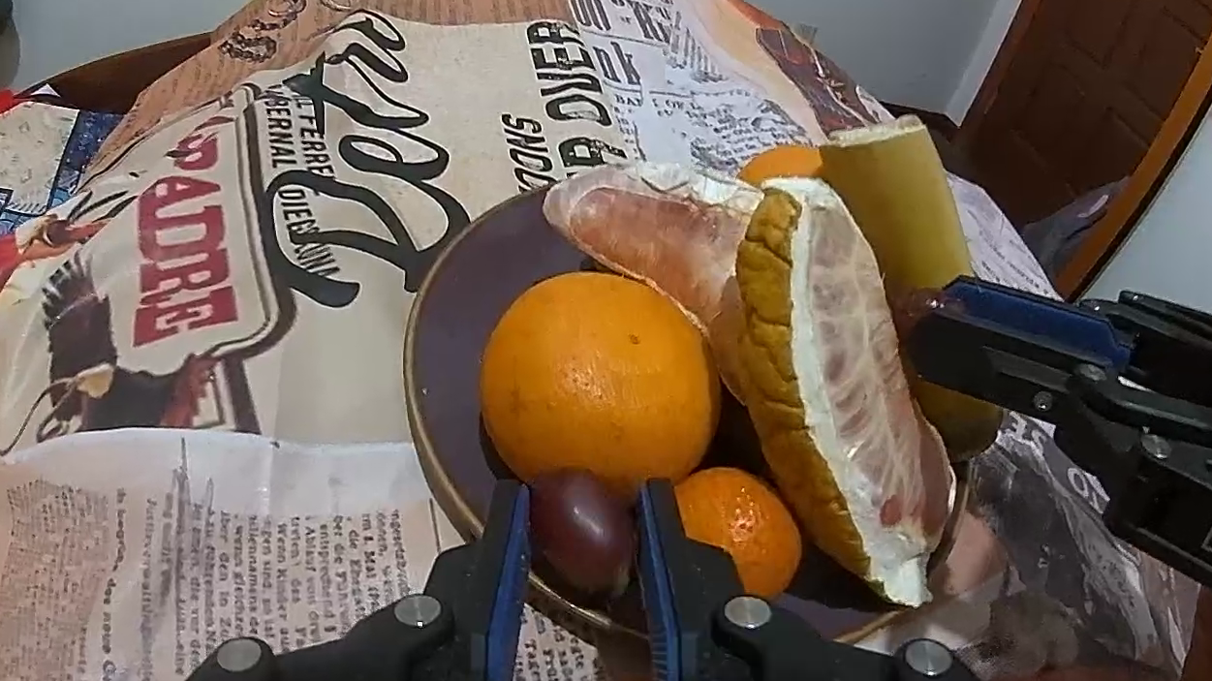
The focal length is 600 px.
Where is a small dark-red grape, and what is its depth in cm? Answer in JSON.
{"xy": [579, 533], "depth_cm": 11.2}
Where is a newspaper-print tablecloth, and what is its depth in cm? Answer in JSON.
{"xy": [153, 497], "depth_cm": 12.2}
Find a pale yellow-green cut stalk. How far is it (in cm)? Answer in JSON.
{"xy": [900, 206], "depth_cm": 15.0}
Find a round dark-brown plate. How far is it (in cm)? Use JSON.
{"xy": [444, 322], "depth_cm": 18.0}
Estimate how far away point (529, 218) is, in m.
0.218
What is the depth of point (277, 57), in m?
0.376
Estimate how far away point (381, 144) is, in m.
0.281
